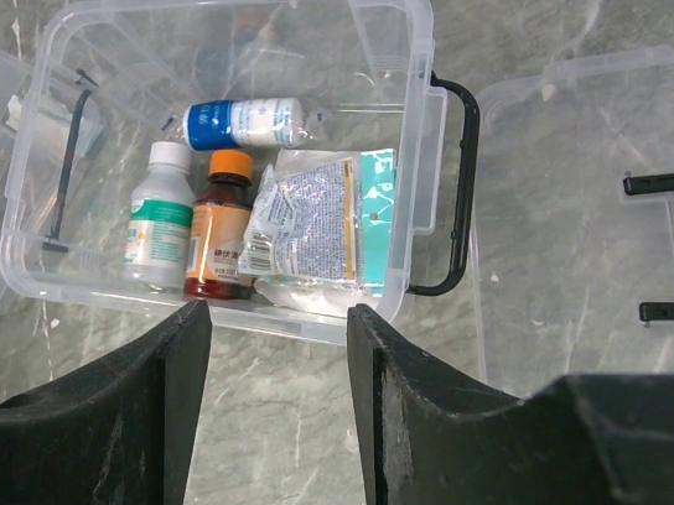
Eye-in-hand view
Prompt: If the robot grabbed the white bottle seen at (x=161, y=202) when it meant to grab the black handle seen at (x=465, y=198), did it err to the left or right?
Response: left

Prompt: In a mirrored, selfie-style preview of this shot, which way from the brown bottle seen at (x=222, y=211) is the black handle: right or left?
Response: left

